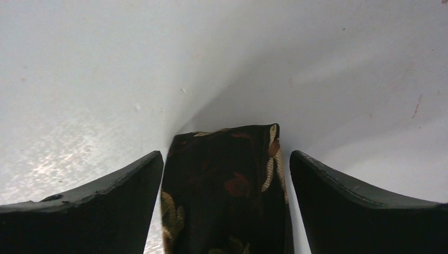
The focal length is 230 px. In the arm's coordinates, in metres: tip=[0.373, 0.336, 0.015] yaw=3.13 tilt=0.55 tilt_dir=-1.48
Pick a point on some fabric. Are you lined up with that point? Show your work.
Fabric: at (226, 216)
Spot straight below the gripper: (224, 154)
Offset right in the image ≈ 0.005 m
Offset up in the image ≈ -0.001 m
Image right, in the arm's axes = (cos(yaw), sin(yaw)) = (cos(3.13), sin(3.13)) = (-1.000, 0.012)
Image up, in the arm's axes = (-sin(yaw), cos(yaw)) = (-0.012, -1.000)
Move = offset right × image right + offset up × image up = 0.005 × (-1.000, 0.012) + (-0.001) × (-0.012, -1.000) = (-0.005, 0.001) m
Goal = tip + move = (0.373, 0.336) + (-0.005, 0.001) = (0.368, 0.337) m
Length of the move = √((-0.005)² + 0.001²) = 0.005 m
Lined up (within 0.02 m)? 0.005 < 0.02, so yes
